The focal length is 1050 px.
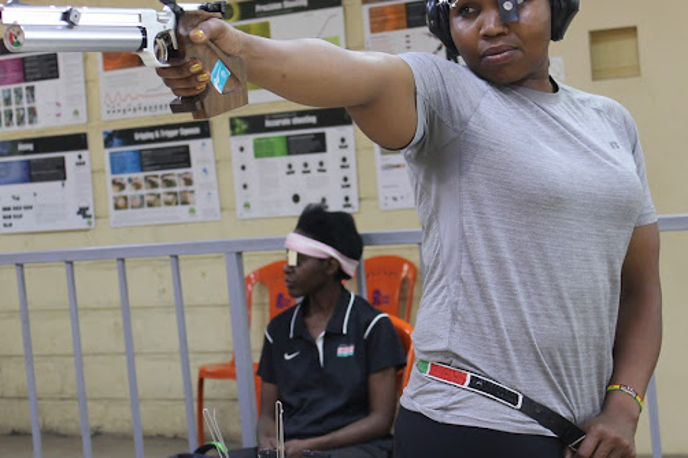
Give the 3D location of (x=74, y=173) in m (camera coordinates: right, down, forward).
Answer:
(-1.49, -0.31, 5.81)

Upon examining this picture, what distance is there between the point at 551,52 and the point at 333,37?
1.11 meters

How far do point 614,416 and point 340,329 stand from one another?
1.61m

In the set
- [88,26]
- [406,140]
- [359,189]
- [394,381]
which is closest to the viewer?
[88,26]

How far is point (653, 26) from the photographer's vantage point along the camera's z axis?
4535mm

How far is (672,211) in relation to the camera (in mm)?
4546

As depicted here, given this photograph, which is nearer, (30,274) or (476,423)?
(476,423)

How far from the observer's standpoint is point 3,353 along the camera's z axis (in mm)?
6114

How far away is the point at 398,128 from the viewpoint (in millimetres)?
1527

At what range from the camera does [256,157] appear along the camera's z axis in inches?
210

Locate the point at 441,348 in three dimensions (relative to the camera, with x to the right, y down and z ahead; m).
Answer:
(0.15, 0.18, 1.62)

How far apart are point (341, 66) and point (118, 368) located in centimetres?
460

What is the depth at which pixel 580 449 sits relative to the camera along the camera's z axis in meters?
1.64

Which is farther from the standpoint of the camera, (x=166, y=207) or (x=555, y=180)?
(x=166, y=207)

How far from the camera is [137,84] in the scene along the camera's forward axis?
5600 mm

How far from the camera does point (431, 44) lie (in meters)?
4.88

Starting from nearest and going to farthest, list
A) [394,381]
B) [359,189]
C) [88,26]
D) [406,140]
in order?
1. [88,26]
2. [406,140]
3. [394,381]
4. [359,189]

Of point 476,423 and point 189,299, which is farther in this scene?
point 189,299

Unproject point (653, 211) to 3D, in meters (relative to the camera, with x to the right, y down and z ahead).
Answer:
(0.56, -0.03, 1.87)

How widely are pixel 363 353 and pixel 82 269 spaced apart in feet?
9.93

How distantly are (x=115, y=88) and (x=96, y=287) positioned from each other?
110cm

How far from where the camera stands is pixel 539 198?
1585 millimetres

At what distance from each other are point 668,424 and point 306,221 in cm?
212
